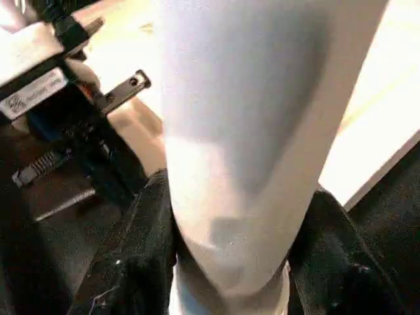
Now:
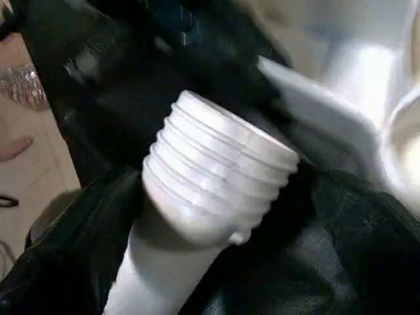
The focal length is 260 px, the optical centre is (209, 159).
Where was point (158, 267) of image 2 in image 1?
out of view
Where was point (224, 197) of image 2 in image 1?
out of view
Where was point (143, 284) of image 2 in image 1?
out of view
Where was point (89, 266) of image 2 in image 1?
on the gripper
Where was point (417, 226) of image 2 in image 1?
on the gripper
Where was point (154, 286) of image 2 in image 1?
out of view
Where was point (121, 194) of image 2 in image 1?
on the gripper
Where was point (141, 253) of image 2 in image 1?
out of view
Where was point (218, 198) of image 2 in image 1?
out of view
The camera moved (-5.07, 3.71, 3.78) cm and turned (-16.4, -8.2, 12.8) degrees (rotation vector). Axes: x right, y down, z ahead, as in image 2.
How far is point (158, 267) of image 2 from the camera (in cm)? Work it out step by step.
Same point in image 1: out of view, so can't triangulate
Depth by eye ≈ 9.6 cm
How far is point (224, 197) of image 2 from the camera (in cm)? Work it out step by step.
Same point in image 1: out of view, so can't triangulate
Depth by eye ≈ 8.3 cm
